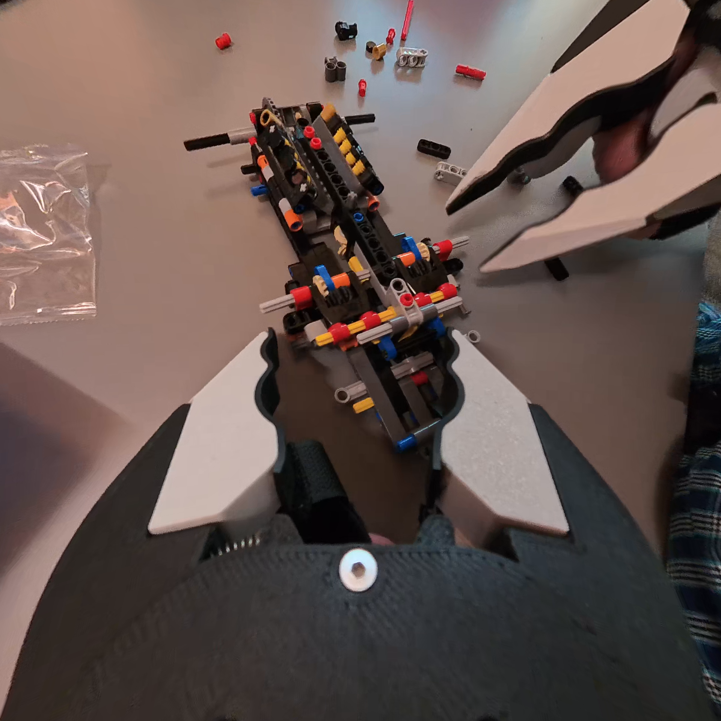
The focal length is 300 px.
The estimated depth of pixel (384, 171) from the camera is 0.202 m.
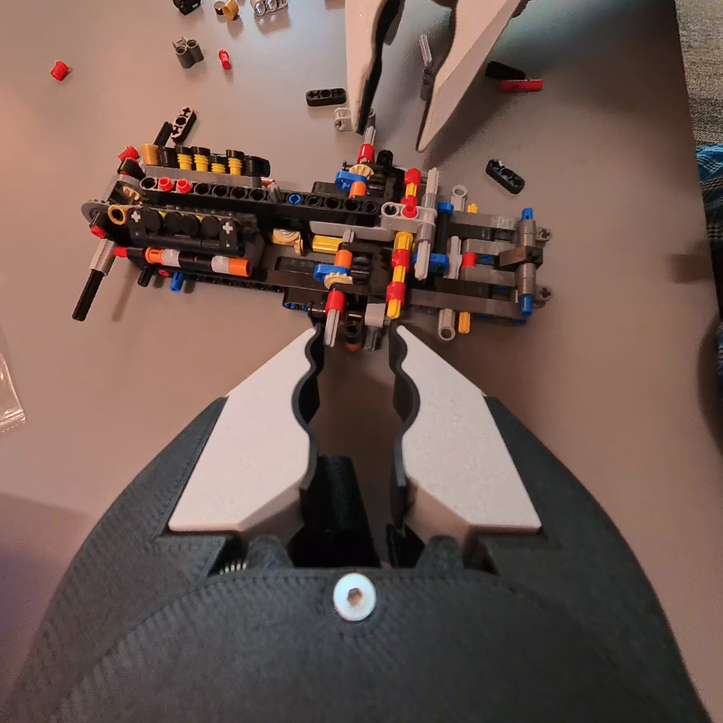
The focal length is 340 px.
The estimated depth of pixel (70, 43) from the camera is 0.213 m.
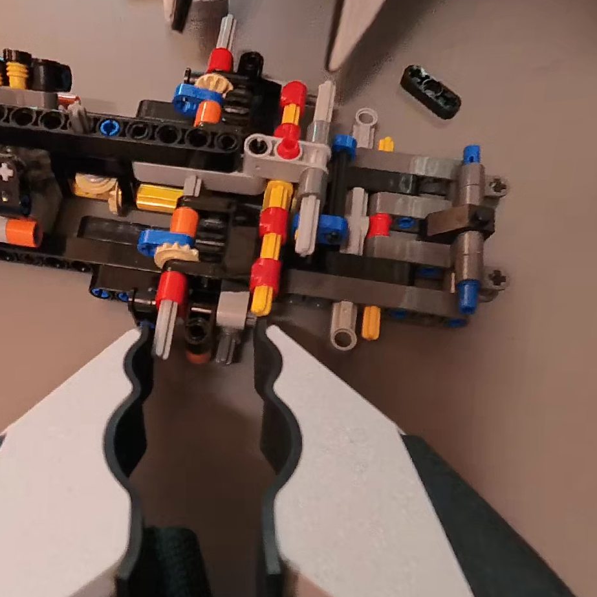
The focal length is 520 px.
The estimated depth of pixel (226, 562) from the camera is 0.132 m.
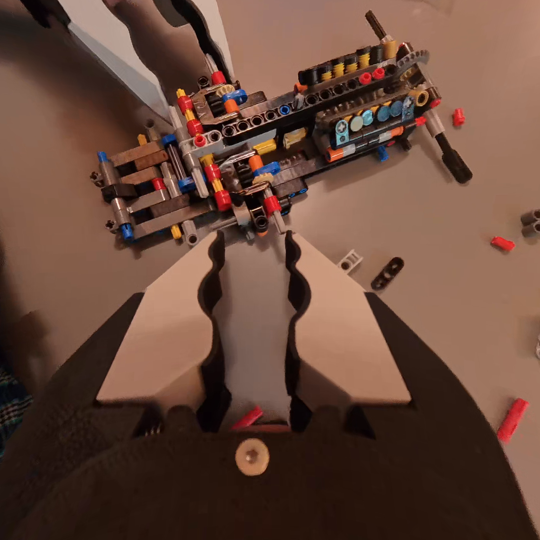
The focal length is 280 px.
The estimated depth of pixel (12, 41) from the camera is 0.195 m.
